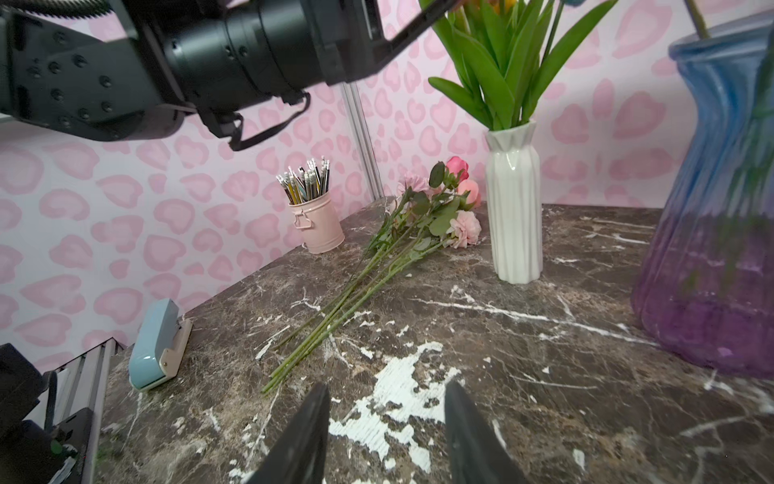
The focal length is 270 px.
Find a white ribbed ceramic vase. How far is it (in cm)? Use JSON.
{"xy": [513, 217], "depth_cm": 31.5}
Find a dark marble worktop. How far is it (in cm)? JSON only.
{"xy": [544, 335], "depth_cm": 28.1}
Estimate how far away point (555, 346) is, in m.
0.266
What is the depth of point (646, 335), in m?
0.252
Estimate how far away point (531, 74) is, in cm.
26.4
